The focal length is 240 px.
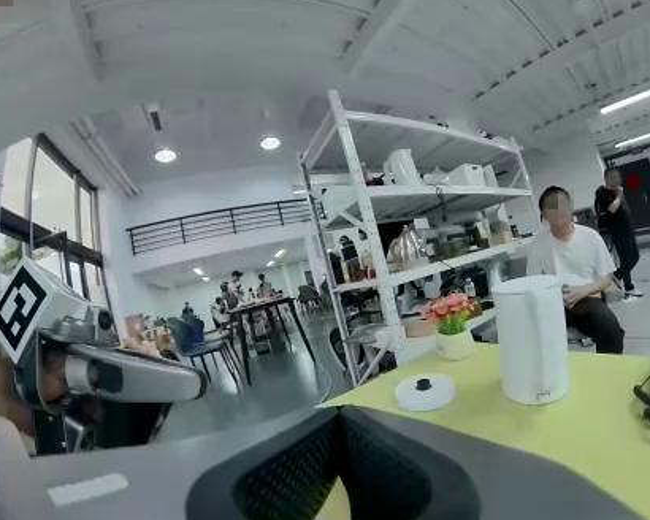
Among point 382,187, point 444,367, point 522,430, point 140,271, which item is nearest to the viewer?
point 522,430

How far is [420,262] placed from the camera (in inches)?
47.26

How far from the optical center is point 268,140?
613.7 cm

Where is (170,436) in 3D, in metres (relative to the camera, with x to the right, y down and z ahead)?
(-1.210, 1.296, 1.376)

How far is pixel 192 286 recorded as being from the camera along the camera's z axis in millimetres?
6326

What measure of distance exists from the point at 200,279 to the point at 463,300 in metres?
6.973

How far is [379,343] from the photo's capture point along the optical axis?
1206 millimetres

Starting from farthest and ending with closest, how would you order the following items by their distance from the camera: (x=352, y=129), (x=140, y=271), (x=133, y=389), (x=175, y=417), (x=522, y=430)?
(x=140, y=271)
(x=175, y=417)
(x=352, y=129)
(x=522, y=430)
(x=133, y=389)

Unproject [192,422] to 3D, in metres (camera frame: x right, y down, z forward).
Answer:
(-1.095, 1.269, 1.554)

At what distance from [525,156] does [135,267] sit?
1034.5 centimetres

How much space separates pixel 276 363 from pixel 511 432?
2.685m

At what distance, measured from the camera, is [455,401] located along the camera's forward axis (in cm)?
41.2

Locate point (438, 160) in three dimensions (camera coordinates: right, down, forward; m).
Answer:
(0.962, -0.880, 1.907)

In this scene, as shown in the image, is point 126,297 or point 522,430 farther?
point 126,297

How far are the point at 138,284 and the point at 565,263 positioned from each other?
838.7 centimetres

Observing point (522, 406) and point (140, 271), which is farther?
point (140, 271)

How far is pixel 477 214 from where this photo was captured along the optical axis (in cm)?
234.7

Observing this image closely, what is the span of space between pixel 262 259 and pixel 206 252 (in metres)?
1.567

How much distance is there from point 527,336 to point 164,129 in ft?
21.520

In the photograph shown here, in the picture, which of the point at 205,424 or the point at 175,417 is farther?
the point at 175,417

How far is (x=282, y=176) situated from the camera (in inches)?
286.89

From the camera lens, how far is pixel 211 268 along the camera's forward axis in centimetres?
647.4

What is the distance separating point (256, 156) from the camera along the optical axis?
6.872m
